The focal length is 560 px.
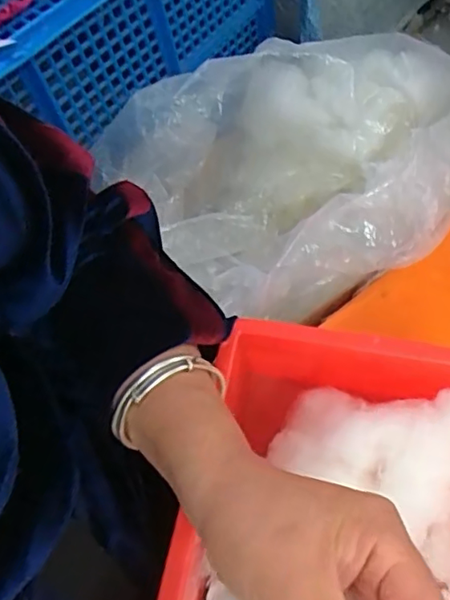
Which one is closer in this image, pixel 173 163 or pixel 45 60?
pixel 45 60

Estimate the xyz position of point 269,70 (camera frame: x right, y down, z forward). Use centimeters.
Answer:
(5.6, -27.2, 65.5)

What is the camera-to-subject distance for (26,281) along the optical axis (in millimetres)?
335

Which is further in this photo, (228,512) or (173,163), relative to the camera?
(173,163)

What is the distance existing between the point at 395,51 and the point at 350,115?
0.119 metres

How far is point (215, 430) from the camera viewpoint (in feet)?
0.955

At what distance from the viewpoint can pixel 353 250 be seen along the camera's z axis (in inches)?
23.34

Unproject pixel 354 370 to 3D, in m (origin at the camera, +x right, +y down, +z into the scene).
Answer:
(0.097, 0.052, 0.407)

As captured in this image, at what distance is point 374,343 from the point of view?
380mm

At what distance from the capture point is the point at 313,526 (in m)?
0.239

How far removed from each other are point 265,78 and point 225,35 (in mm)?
106

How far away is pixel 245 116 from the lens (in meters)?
0.704

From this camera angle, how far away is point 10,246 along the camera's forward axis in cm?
32.2

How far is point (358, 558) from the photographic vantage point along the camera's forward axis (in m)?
0.233

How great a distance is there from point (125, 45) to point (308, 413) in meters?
0.442

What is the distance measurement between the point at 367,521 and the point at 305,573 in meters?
0.034

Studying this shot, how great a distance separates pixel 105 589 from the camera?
365 millimetres

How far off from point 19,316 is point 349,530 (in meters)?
0.242

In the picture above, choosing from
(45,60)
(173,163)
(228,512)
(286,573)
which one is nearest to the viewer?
(286,573)

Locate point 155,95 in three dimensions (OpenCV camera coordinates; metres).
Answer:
(-0.067, -0.211, 0.587)

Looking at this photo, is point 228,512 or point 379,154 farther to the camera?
point 379,154

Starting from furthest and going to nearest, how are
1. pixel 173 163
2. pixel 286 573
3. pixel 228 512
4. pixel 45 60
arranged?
pixel 173 163 > pixel 45 60 > pixel 228 512 > pixel 286 573

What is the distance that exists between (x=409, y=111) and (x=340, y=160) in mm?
103
